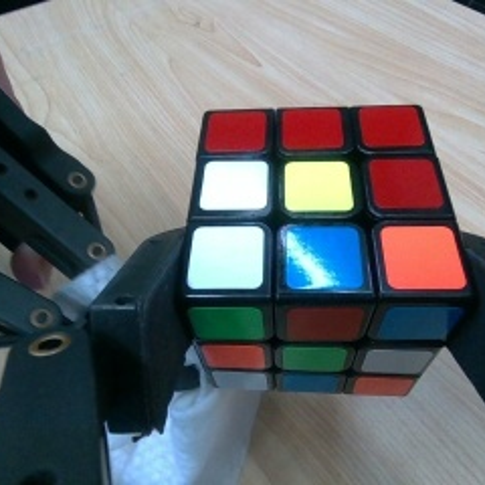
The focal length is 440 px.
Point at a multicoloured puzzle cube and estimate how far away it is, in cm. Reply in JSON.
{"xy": [328, 283], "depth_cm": 7.2}
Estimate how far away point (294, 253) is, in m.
0.07
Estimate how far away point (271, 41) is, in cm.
36.3
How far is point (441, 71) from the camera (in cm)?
32.6
